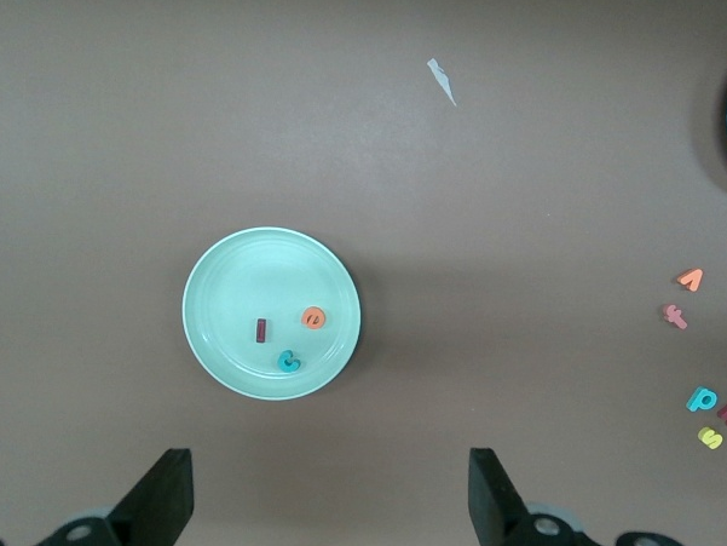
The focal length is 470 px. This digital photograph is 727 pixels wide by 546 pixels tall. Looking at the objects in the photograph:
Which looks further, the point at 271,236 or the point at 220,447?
the point at 220,447

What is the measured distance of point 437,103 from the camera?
19.86 inches

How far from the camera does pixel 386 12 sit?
0.49 meters

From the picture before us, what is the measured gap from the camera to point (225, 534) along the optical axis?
58.9 cm

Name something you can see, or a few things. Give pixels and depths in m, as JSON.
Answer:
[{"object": "green plate", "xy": [231, 288], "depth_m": 0.533}]

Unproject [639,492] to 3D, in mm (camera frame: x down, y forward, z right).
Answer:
(274, 578, 345)

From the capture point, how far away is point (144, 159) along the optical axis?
20.24 inches

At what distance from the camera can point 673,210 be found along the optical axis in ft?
1.71

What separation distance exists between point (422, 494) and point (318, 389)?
0.19m

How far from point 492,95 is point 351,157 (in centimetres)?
16.5

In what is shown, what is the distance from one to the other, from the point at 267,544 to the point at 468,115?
0.57 metres

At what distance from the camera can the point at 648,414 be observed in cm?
56.1

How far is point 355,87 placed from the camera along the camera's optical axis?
1.648 ft

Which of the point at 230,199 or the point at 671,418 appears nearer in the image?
the point at 230,199

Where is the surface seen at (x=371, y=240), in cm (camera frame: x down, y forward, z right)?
(-3.7, 52.8, 1.0)

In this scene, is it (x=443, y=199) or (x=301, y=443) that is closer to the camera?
(x=443, y=199)

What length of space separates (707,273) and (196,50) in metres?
0.62

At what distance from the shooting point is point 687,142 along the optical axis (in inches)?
20.06
